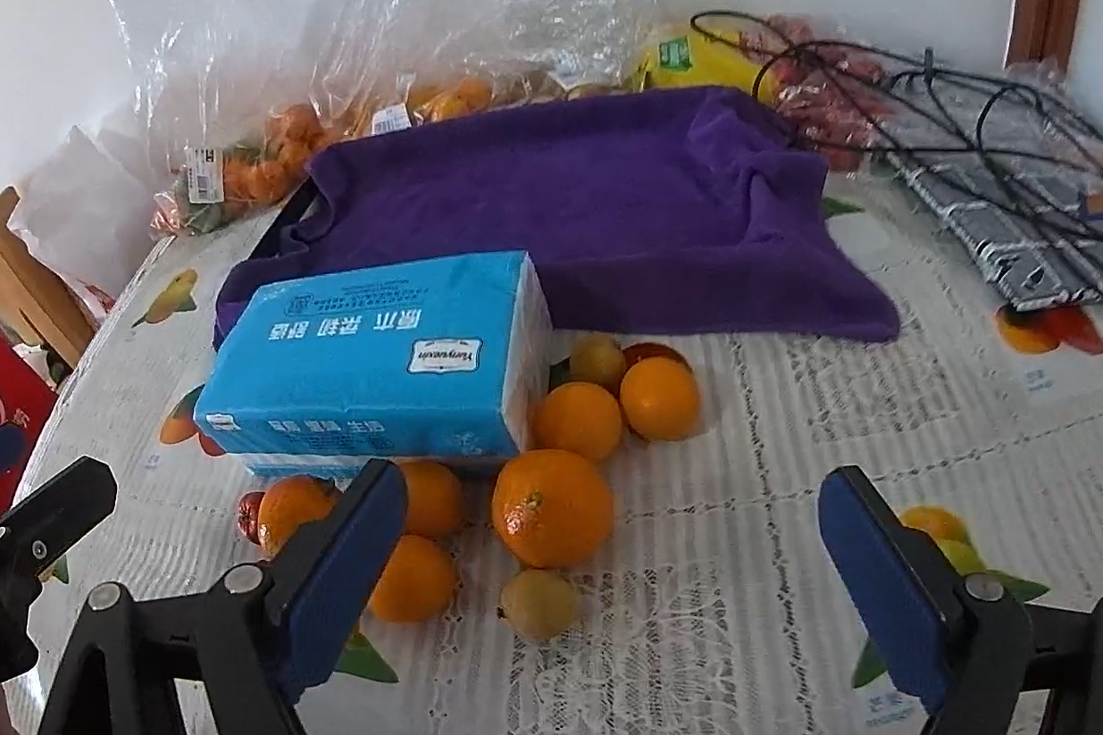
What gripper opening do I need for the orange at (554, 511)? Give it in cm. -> 4.2 centimetres
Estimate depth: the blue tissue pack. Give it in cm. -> 19.5 centimetres
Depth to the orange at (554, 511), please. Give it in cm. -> 17.5 centimetres
